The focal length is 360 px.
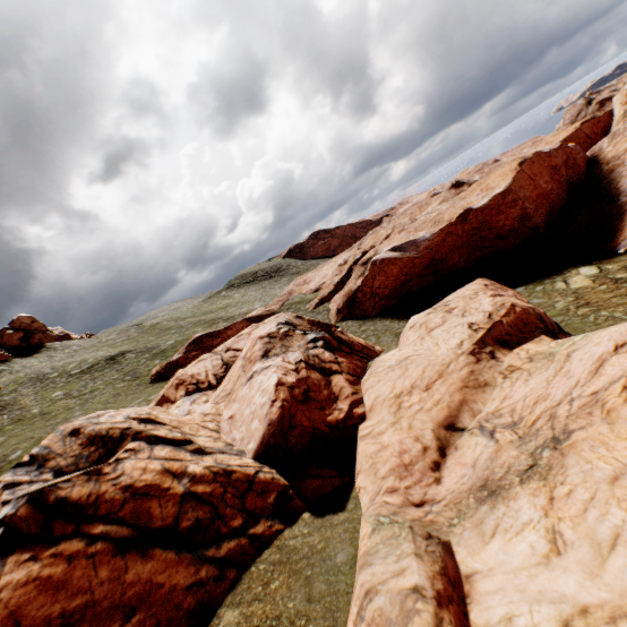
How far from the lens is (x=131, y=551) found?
527 inches

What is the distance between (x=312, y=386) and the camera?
21399 mm

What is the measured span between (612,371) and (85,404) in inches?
1761

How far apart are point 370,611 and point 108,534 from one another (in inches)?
399

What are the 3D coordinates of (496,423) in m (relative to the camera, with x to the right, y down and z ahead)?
(7.74, 4.71, 15.44)

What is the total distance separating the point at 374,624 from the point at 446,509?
18.0 ft

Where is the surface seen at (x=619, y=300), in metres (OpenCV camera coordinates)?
(20.85, -0.84, 25.14)

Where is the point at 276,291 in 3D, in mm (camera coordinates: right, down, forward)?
(-6691, -3858, 65145)

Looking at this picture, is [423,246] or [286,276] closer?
[423,246]

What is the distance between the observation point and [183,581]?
13.2 metres

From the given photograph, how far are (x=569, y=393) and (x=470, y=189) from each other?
128ft

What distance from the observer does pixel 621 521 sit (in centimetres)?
932

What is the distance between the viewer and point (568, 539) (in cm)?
987

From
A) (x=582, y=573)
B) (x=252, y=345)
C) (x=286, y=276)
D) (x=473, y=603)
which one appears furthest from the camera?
(x=286, y=276)

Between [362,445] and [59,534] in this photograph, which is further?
[362,445]

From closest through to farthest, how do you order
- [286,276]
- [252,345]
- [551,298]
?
1. [252,345]
2. [551,298]
3. [286,276]

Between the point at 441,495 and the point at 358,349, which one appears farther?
the point at 358,349

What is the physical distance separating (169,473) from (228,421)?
660 cm

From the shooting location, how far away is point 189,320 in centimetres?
6182

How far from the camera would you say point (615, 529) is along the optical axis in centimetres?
929

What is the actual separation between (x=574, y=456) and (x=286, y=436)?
12.1m

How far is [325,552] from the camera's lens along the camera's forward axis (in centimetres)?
1388

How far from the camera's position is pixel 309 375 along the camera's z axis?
72.4 ft
